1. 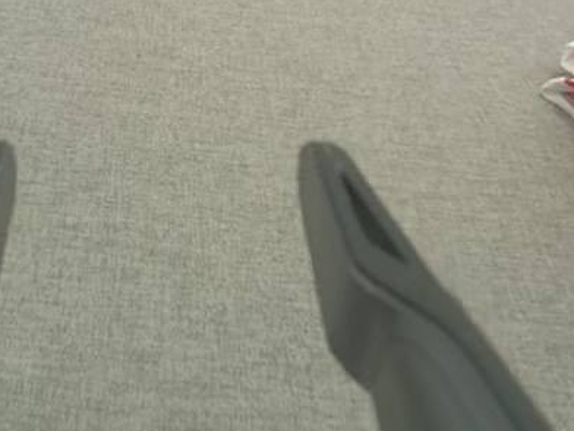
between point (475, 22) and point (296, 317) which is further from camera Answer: point (475, 22)
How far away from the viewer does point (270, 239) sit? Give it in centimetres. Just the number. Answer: 21.7
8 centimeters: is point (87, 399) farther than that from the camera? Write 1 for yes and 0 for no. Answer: 1
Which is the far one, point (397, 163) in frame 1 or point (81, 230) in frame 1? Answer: point (397, 163) in frame 1
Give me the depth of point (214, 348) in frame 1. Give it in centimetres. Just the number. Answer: 19.0
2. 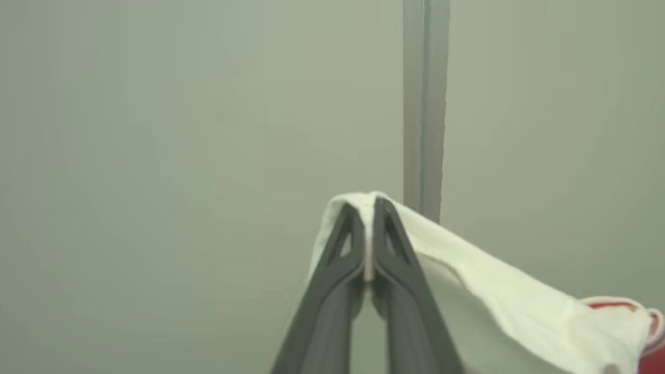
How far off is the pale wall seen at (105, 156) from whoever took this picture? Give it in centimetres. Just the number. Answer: 51.2
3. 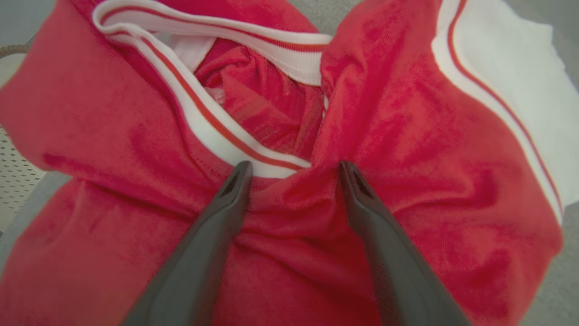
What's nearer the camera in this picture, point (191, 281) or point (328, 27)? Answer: point (191, 281)
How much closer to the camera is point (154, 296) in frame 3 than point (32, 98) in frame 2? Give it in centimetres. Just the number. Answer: 42.2
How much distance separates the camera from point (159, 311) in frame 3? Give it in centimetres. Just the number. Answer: 5.1
